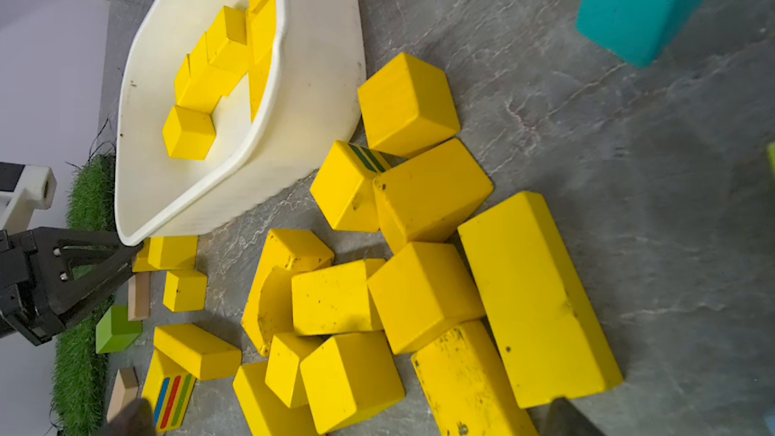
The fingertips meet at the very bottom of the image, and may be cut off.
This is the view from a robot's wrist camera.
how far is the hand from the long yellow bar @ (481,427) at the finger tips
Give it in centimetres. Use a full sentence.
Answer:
The distance separating the long yellow bar @ (481,427) from the fingertips is 8.0 cm.
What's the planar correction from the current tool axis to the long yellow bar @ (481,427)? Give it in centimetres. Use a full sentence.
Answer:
The alignment correction needed for the long yellow bar @ (481,427) in gripper coordinates is 4.7 cm to the right and 5.3 cm down.
